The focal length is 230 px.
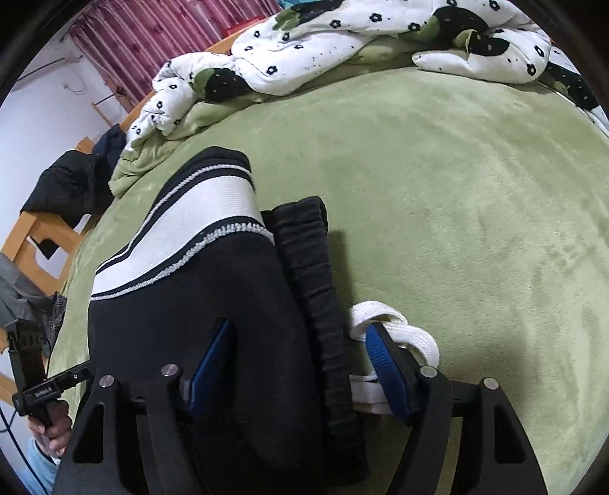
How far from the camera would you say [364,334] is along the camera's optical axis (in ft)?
0.372

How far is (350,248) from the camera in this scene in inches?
5.99

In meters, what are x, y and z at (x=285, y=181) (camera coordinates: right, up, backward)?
(-0.016, 0.086, -0.231)

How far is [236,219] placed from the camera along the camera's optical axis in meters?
0.124

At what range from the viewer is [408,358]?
0.082 metres

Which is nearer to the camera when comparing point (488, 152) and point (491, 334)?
point (491, 334)

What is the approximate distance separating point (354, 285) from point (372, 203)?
6.8cm

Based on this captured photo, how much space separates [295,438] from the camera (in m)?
0.077

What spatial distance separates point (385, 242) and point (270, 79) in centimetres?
46.9

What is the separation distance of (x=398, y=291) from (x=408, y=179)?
9.6 cm

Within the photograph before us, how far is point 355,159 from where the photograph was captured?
20.4cm

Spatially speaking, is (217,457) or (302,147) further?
(302,147)

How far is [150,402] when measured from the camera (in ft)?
0.169

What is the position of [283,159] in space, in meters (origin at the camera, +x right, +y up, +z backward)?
(-0.021, 0.126, -0.262)

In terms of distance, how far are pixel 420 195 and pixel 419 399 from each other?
139 millimetres

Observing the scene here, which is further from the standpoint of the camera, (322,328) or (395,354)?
(322,328)

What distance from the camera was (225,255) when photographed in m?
0.121

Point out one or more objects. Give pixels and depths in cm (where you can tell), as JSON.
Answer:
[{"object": "white flowered duvet", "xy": [342, 45]}, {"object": "ribbed black waistband", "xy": [315, 297], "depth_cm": 11.7}, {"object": "white drawstring", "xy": [396, 335], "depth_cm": 10.0}, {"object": "pants", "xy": [213, 304], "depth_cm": 12.0}]
